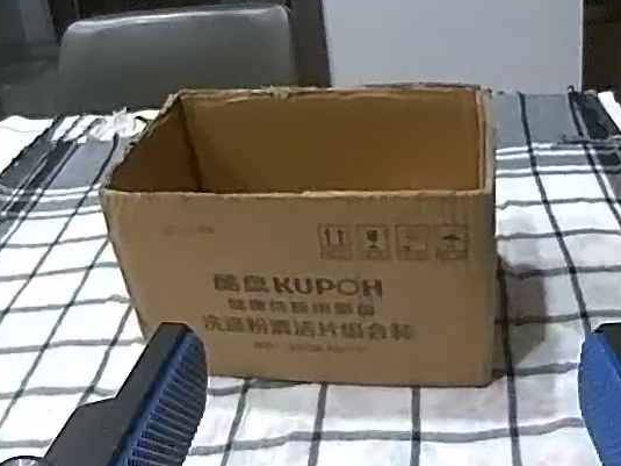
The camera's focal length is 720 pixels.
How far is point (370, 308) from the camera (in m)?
0.414
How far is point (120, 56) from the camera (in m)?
0.940
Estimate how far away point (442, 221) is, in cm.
38.0
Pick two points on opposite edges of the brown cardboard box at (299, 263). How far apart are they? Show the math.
Actual span ≈ 20.5 cm
Edge pixels: (296, 90), (302, 379)
Span in pixels = √((302 − 296)² + (379 − 90)²) = 289 px
